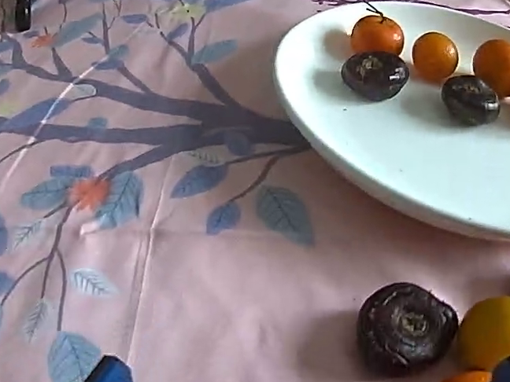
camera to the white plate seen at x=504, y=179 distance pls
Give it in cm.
27.7 centimeters.
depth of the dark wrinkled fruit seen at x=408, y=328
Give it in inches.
7.6 inches.
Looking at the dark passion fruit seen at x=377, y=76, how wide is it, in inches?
1.8 inches.
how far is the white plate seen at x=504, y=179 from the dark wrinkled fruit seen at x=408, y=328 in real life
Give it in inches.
5.3 inches.
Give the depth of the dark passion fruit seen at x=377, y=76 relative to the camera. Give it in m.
0.304 meters.
